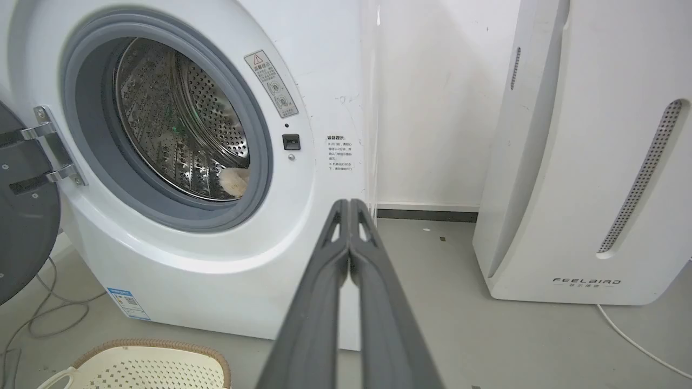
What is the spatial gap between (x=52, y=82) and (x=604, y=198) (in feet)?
3.056

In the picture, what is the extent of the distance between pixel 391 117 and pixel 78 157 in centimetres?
73.3

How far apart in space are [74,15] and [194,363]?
56.1cm

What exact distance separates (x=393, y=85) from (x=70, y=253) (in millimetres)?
1280

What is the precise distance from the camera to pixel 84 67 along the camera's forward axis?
0.360 m

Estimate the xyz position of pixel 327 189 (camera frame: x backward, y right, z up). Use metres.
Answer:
(-0.362, -0.023, 0.006)

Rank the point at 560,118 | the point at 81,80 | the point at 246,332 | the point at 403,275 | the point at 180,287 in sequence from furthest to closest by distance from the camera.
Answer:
the point at 403,275, the point at 246,332, the point at 180,287, the point at 560,118, the point at 81,80

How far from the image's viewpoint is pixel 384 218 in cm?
102.3

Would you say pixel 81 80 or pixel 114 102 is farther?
pixel 114 102

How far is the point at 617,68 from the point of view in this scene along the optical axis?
37.2cm

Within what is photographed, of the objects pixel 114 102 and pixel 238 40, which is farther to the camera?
pixel 114 102

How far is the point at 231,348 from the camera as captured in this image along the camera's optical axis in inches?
23.69

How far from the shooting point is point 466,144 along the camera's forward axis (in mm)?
820

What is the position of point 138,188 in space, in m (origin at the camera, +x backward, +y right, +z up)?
(-0.482, -0.382, 0.010)

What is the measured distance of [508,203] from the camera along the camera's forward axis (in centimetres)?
56.4

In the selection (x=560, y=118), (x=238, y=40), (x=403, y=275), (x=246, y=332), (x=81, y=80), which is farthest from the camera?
(x=403, y=275)

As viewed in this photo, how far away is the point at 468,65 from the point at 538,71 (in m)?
0.310

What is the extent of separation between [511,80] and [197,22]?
0.570 metres

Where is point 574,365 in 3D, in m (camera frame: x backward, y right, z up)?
(-0.524, 0.478, -0.356)

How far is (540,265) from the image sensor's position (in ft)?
1.887

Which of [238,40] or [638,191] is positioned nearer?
[238,40]

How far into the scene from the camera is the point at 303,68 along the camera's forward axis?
0.290m

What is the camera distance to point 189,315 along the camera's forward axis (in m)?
0.594
